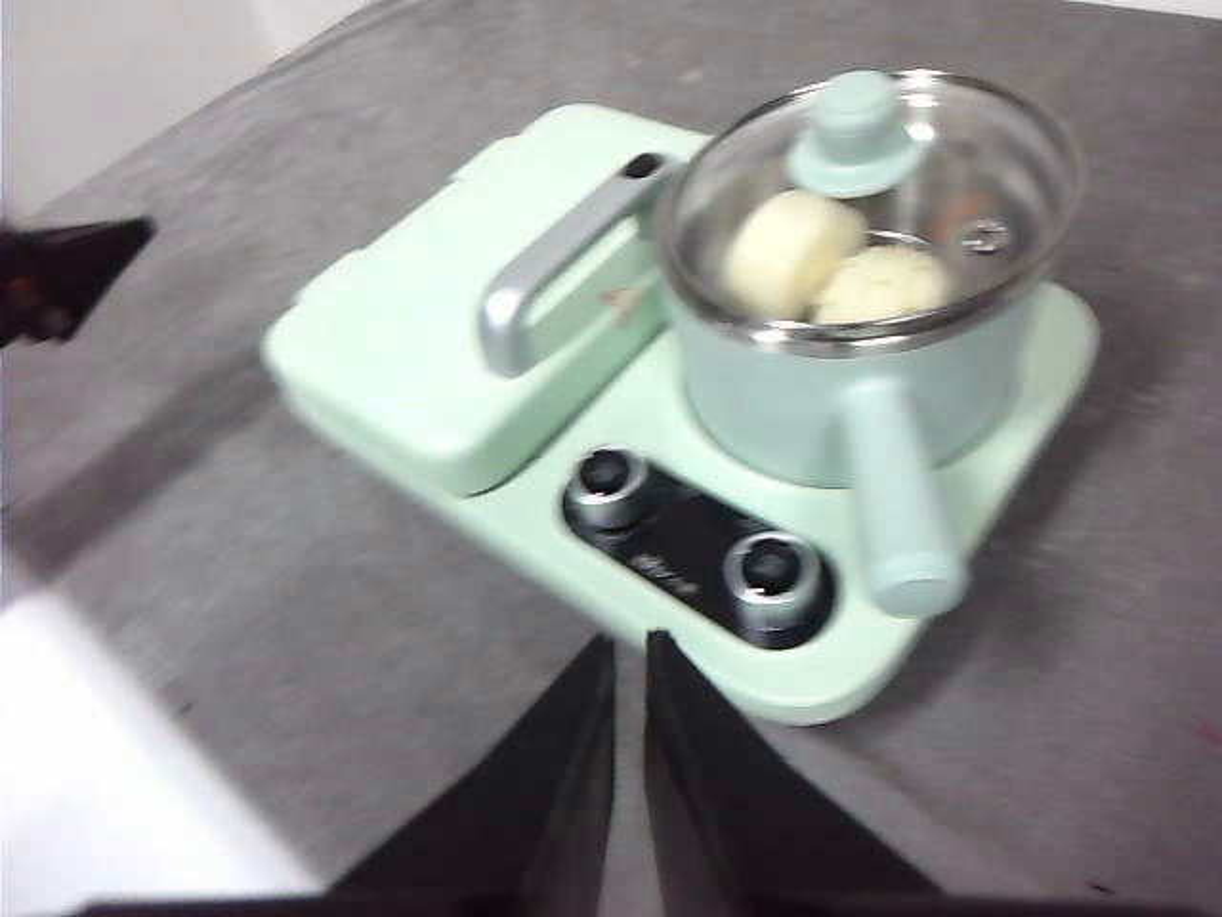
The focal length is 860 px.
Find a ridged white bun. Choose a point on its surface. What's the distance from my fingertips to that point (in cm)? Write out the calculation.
Where the fingertips would meet: at (633, 662), depth ~ 12.3 cm
Ridged white bun: at (883, 287), depth ~ 34.0 cm
Forward = object depth - fingertip depth = 34.0 - 12.3 = 21.7 cm
Right of the fingertips ~ 10.0 cm
Down from the fingertips ~ -9.6 cm
Distance = sqrt(forward**2 + right**2 + down**2) = sqrt(21.7**2 + 10.0**2 + (-9.6)**2) = 25.7 cm
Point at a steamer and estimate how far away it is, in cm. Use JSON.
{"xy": [841, 392], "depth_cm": 31.4}
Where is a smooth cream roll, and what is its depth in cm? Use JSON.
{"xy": [787, 255], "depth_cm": 35.7}
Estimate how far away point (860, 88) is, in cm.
29.9
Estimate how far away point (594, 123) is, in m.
0.512
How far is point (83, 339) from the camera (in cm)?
62.2
